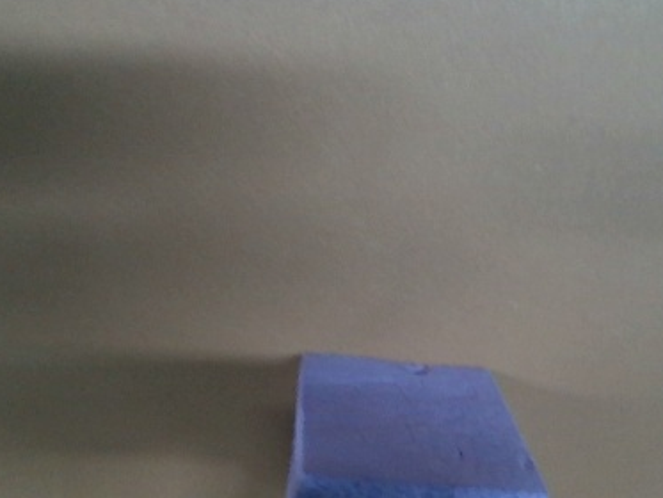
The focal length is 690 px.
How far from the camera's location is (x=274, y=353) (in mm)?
205

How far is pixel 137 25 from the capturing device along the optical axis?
17.2 centimetres

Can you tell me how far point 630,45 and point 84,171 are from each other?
0.15 metres

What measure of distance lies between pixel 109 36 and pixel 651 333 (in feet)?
0.57

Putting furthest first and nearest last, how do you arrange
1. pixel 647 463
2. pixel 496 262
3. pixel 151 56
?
pixel 647 463 → pixel 496 262 → pixel 151 56

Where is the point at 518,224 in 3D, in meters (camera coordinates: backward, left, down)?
(-0.194, -0.052, -0.007)

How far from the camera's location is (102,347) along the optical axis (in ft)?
0.66

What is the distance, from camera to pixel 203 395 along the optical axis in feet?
0.69

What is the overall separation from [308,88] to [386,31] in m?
0.02

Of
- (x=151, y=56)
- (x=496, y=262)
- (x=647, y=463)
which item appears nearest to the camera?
(x=151, y=56)

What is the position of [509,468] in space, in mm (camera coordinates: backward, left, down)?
(-163, -43, 53)

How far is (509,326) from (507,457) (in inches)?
1.87

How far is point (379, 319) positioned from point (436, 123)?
2.31 inches

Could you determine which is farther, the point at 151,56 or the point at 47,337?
the point at 47,337

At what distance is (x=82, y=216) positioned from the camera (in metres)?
0.19

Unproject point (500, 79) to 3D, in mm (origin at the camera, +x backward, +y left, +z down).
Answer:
(-180, -44, -44)

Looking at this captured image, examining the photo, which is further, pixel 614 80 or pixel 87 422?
pixel 87 422

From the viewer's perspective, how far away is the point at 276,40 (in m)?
0.17

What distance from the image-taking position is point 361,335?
0.669ft

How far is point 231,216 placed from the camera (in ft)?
0.62

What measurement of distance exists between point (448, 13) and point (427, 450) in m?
0.11

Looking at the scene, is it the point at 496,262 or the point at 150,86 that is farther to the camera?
the point at 496,262

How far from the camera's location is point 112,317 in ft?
0.65
